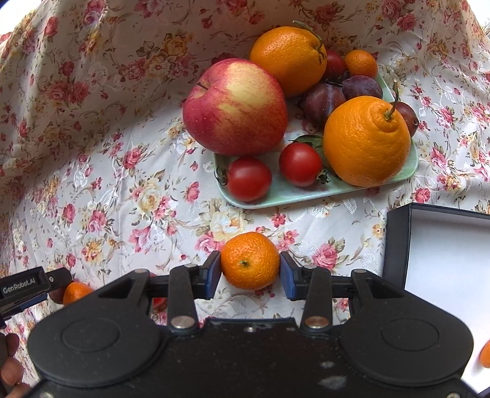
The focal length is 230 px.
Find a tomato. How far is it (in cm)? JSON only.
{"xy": [300, 163], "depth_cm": 16.3}
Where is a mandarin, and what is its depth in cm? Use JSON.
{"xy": [293, 54], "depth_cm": 14.7}
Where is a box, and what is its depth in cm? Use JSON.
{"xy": [438, 249], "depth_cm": 15.5}
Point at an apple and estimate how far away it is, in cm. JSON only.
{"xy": [235, 111], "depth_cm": 13.1}
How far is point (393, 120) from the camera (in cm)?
11.8
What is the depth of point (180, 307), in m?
0.06
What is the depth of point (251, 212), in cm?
18.7
